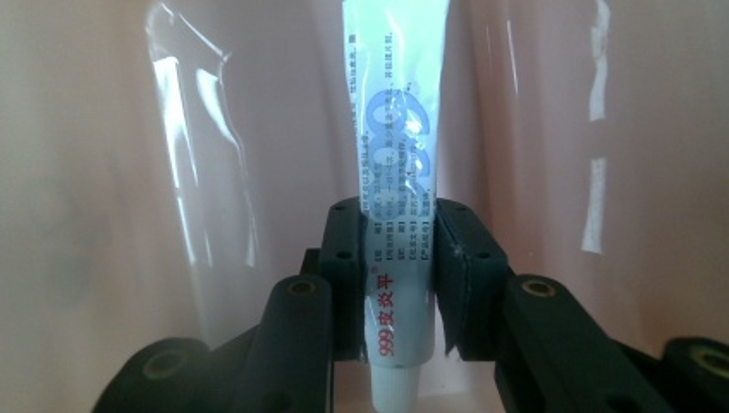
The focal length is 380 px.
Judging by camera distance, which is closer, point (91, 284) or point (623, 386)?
point (623, 386)

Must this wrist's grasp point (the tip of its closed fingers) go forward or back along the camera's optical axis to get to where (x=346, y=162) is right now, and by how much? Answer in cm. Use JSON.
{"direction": "forward", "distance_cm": 6.0}

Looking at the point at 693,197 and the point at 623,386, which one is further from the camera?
the point at 693,197

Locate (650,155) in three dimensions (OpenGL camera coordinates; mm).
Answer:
(132, 23, -171)

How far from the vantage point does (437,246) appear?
94mm

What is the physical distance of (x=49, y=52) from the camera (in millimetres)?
175

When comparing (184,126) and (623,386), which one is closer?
(623,386)

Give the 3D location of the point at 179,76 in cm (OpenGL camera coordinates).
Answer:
(-8.5, 5.9, -17.1)

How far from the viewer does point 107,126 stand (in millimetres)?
178

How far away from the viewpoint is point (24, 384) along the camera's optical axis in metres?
0.193

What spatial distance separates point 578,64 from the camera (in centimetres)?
16.9

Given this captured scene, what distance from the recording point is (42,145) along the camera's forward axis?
0.589ft

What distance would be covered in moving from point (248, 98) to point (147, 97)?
0.049 m

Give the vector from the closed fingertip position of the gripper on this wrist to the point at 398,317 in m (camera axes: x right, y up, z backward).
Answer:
(0.000, -0.022, 0.016)

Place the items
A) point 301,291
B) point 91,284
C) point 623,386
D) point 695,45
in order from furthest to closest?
1. point 91,284
2. point 695,45
3. point 301,291
4. point 623,386

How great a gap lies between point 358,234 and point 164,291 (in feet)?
0.480

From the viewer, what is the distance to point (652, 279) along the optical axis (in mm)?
176

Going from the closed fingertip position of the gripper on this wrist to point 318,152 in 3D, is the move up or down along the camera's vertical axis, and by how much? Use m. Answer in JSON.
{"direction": "up", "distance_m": 0.031}

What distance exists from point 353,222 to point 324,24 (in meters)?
0.112

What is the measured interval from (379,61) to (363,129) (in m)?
0.016

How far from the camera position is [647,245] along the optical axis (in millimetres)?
175

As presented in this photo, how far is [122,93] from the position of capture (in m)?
0.176

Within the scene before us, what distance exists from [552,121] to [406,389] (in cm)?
13.6

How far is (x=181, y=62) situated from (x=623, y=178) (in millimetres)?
211

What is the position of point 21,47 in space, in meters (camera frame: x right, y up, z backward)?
(-0.162, 0.075, -0.176)

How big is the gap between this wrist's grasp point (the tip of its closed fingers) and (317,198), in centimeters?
7.0

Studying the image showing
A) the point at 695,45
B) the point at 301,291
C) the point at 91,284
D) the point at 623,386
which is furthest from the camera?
the point at 91,284
